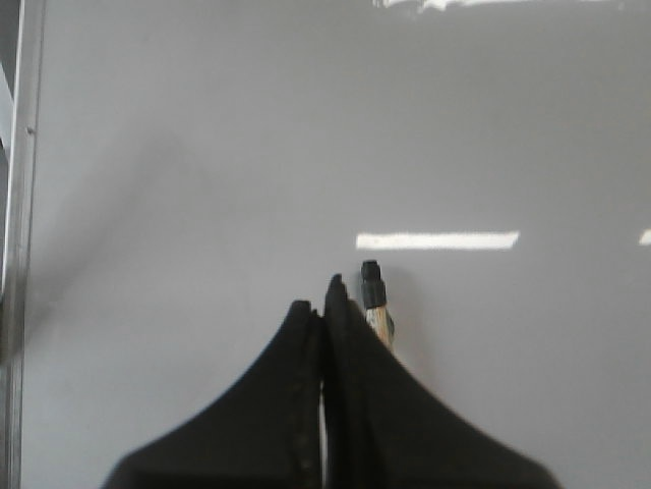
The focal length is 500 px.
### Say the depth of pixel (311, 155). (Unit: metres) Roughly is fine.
0.46 metres

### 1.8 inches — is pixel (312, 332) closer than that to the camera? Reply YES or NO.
NO

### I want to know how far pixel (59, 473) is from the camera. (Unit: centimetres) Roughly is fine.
43 centimetres

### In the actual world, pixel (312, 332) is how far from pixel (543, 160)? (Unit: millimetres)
408 millimetres

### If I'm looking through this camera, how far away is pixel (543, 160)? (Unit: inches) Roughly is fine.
18 inches

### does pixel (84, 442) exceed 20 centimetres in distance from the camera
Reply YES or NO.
YES

